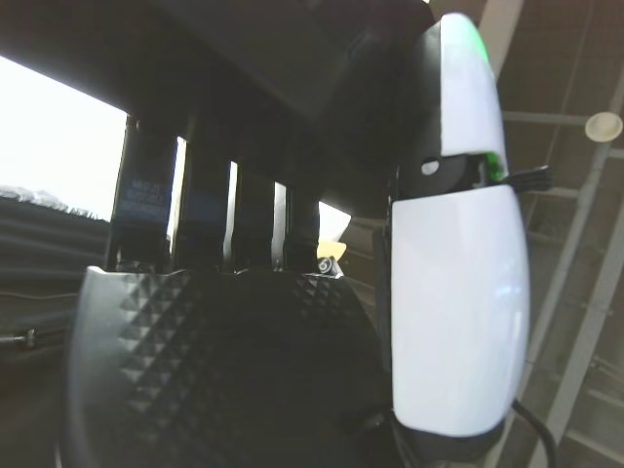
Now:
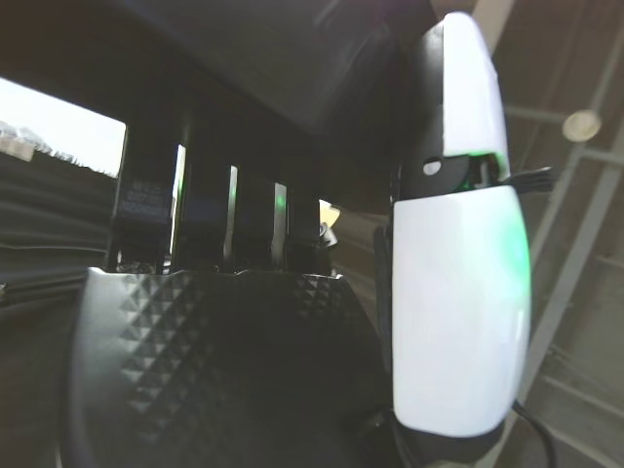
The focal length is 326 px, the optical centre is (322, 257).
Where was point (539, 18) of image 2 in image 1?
[550, 21]
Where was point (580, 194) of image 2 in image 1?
[611, 195]
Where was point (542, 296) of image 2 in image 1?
[579, 305]
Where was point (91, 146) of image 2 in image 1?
[104, 201]
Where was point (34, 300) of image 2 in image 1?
[62, 343]
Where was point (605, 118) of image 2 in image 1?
out of view
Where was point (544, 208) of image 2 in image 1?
[573, 212]
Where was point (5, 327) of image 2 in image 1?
[35, 369]
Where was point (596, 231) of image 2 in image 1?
out of view
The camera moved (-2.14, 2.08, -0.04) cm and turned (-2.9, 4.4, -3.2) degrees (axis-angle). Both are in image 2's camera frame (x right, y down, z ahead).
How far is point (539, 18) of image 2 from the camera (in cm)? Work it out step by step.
Match in image 1: (550, 21)
Lens distortion: too large to triangulate
Depth ≈ 233.6 cm
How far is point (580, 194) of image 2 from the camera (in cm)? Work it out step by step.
Match in image 1: (611, 195)
Lens distortion: too large to triangulate
Depth ≈ 198.6 cm
